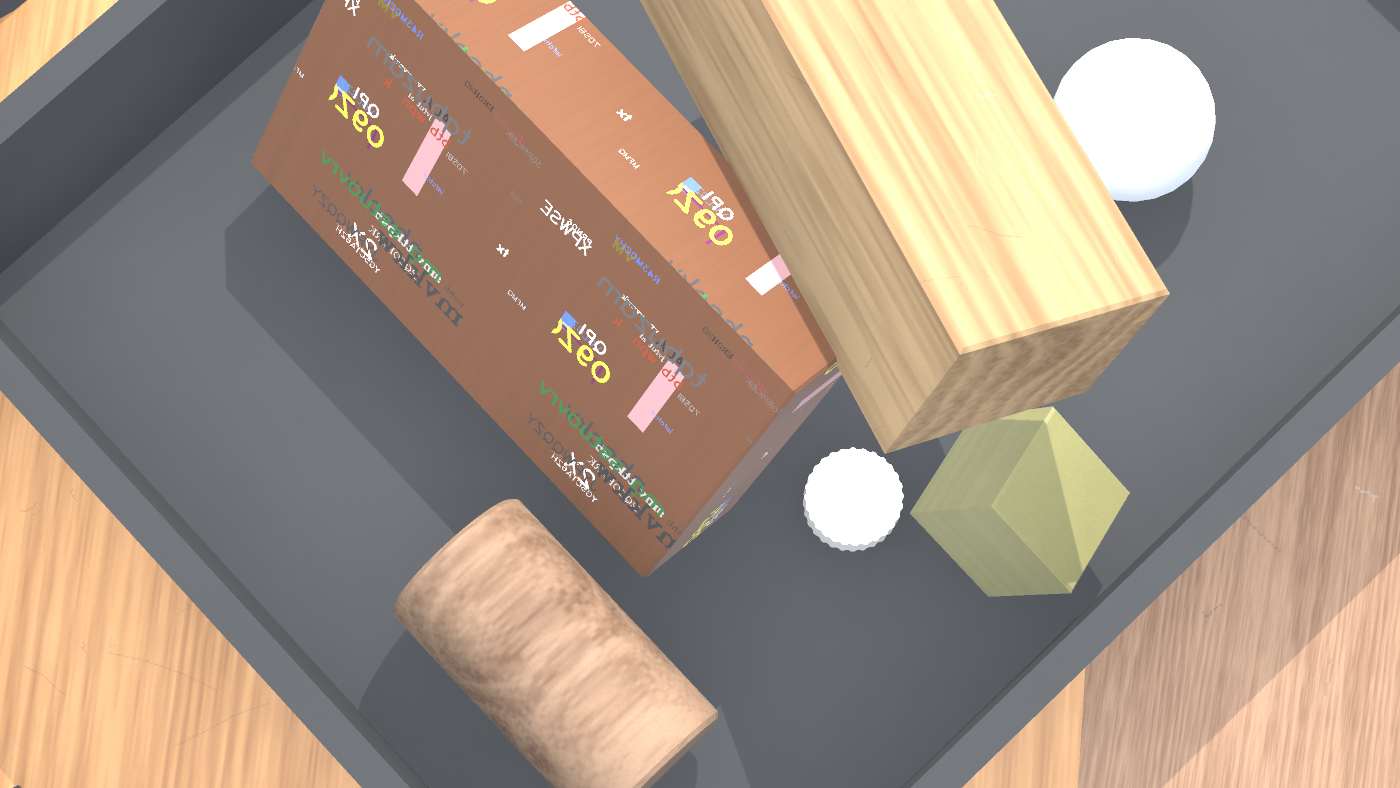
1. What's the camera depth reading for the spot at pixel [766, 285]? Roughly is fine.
About 647 millimeters
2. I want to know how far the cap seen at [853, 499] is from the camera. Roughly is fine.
About 715 millimeters
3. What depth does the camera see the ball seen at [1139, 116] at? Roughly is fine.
About 703 millimeters
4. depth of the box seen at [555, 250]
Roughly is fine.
About 661 millimeters
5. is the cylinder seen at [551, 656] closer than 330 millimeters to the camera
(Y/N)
N
